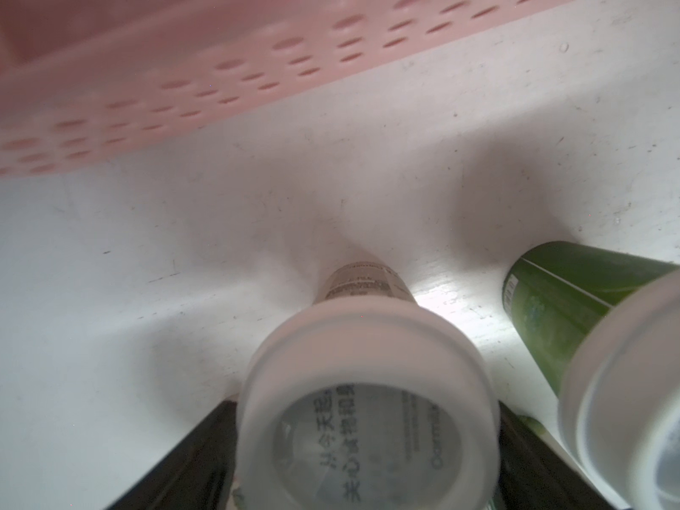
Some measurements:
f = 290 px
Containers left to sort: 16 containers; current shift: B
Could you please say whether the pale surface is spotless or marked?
The pale surface is marked with small specks and scuffs.
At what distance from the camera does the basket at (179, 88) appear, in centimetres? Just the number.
7.7
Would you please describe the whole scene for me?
A container with a round white top and some Chinese text is in the foreground, with dark gripper parts on either side of it. To its right is a green container with a white top. They are above a pale surface, and a pink plastic piece with rows of oval holes runs along the top of the view.
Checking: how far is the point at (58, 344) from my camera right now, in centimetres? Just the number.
16.6
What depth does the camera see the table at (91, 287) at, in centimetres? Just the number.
15.4
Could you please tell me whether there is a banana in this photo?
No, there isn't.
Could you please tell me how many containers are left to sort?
There are 16 containers left to sort.
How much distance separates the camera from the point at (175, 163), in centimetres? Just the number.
13.2
